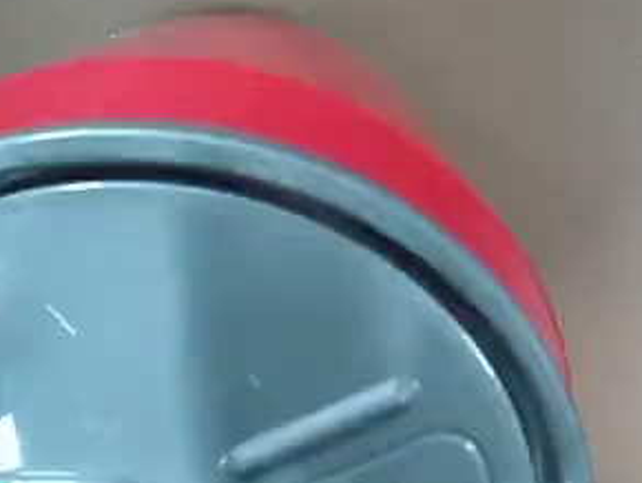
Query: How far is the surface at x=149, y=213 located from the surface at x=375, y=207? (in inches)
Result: 1.4 in
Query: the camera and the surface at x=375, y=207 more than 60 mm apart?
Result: yes
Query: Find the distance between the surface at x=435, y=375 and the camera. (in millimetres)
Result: 146 mm
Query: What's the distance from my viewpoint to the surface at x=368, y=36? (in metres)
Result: 0.335 m
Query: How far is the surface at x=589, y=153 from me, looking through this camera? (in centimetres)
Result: 34.6 cm
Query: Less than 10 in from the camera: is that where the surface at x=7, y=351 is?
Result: yes
